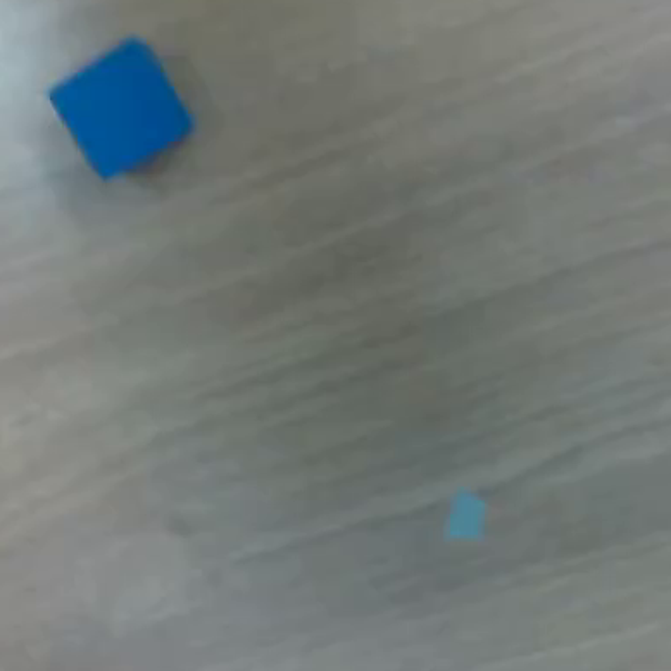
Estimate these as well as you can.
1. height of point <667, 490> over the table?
0 mm.
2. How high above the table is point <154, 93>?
26 mm.
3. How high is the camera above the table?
298 mm.
